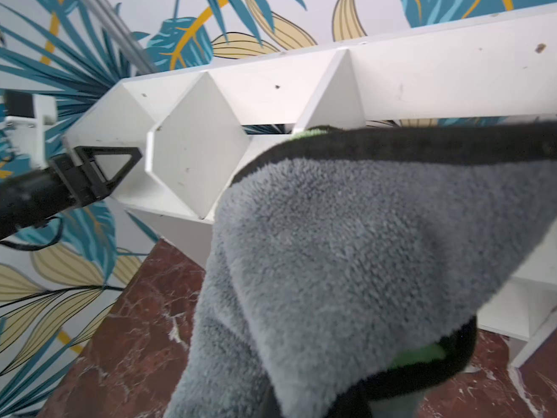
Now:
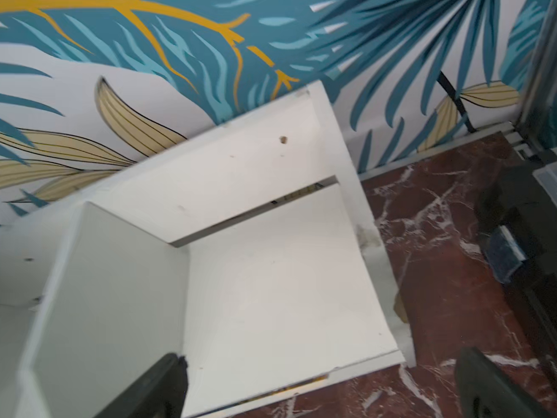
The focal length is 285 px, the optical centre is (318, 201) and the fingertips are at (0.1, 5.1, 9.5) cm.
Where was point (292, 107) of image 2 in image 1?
out of view
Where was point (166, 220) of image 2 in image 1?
[381, 96]
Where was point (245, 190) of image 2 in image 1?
[466, 93]
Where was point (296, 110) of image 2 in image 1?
out of view
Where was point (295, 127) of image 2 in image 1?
out of view
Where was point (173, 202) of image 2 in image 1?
[400, 78]
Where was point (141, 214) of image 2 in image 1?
[370, 79]
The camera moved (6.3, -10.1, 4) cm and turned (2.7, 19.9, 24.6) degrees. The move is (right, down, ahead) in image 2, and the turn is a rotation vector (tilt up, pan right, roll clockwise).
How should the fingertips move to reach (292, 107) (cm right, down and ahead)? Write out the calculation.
Same point in image 1: out of view, so can't triangulate
Depth by eye ≈ 19.6 cm
Right of the camera ≈ -1.8 cm
Down from the camera ≈ -6.0 cm
From the fingertips = (right, down, depth) - fingertips = (-1.8, -6.0, 19.6) - (0.1, 5.1, 9.5) = (-1.9, -11.1, 10.1) cm
Between the fingers? no
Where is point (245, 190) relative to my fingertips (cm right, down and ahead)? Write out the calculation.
Same point in image 1: (466, 93)
Lens distortion: small
With the camera's turn undone = (466, 93) rotated by (-2.7, -19.9, -24.6) degrees = (309, 89)
Parallax in y = 89 - 190 = -101 px
Pixels from centre = 89 - 201 = -112 px
Depth = (focal length * move down - pixels from centre * move ahead) / parallax = (285 * (-10.1) - (-112) * 4) / (-101) = (-2878.5 - (-448)) / (-101) = -2430.5 / (-101) = 24.1 cm
Right of the camera = (x - centre x) * depth / focal length = (245 - 318) * 24.1 / 285 = -6.2 cm
Down from the camera = (y - centre y) * depth / focal length = (190 - 201) * 24.1 / 285 = -0.9 cm
From the fingertips = (right, down, depth) - fingertips = (-6.2, -0.9, 24.1) - (0.1, 5.1, 9.5) = (-6.3, -6.0, 14.6) cm
Between the fingers? no
